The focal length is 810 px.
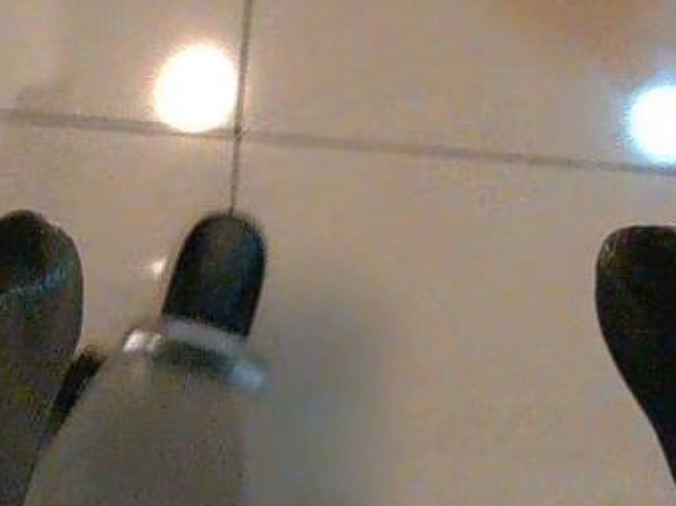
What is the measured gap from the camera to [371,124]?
0.620 m

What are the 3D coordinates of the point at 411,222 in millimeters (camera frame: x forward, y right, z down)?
(627, 55, -24)

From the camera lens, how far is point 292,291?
0.623 m

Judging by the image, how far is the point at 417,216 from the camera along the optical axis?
627 mm

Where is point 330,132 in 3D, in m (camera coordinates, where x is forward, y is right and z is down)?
(0.618, -0.007, -0.093)

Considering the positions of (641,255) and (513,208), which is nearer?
(641,255)

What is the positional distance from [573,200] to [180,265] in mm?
306

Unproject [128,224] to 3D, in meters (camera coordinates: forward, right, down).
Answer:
(0.610, -0.160, -0.022)

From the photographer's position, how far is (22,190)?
1.965 ft

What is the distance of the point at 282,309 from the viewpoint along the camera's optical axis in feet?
2.044

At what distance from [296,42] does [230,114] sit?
2.94 inches

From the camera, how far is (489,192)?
632 mm

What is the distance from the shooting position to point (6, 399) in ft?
0.252

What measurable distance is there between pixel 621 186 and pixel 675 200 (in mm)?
46

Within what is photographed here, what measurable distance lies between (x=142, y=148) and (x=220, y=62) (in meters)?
0.088

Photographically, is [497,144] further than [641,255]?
Yes

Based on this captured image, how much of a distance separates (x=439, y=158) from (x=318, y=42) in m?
0.129

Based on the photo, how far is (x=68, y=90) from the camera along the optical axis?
0.595 meters

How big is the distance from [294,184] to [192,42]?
133 millimetres

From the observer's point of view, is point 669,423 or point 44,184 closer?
point 669,423

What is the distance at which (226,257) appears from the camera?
1.986 ft
